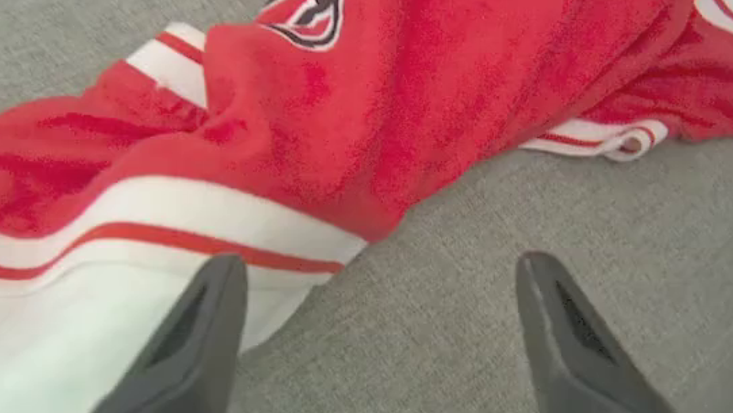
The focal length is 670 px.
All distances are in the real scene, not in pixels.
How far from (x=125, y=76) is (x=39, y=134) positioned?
2.7 cm

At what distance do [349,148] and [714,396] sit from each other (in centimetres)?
13.8

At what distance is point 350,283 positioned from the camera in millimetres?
189

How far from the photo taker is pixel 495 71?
200 mm

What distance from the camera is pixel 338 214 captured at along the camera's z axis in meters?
0.17

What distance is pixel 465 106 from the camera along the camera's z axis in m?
0.20

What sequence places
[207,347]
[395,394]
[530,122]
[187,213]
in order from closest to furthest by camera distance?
[207,347] → [187,213] → [395,394] → [530,122]

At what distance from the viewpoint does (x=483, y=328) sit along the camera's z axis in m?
0.20

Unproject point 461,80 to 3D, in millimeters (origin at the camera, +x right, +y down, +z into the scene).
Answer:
(29, -37, 199)

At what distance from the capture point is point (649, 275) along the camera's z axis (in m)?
0.22

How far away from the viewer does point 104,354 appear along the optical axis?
0.14m

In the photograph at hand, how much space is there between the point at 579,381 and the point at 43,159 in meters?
0.14

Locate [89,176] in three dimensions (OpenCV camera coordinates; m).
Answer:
(-0.069, -0.007, 0.171)

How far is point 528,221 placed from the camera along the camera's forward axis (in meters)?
0.21

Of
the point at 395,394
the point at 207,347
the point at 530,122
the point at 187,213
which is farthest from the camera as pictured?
the point at 530,122

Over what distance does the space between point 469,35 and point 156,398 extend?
0.521ft

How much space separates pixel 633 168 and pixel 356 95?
11.4 cm

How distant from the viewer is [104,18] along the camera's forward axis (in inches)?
8.09

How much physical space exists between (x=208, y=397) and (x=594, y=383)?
0.05 meters

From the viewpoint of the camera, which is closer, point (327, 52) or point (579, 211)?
point (327, 52)

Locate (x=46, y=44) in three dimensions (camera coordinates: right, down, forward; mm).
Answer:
(-93, -47, 197)

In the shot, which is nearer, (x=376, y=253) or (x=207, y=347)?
(x=207, y=347)

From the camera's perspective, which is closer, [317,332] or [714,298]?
[317,332]
